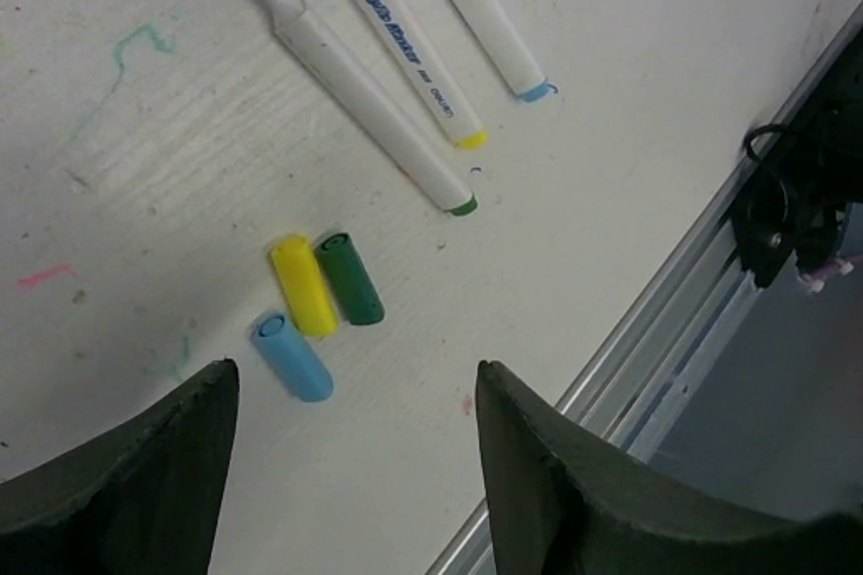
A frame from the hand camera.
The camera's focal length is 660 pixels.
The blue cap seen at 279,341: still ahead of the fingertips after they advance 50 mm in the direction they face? no
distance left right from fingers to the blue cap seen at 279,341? left 2.9 cm
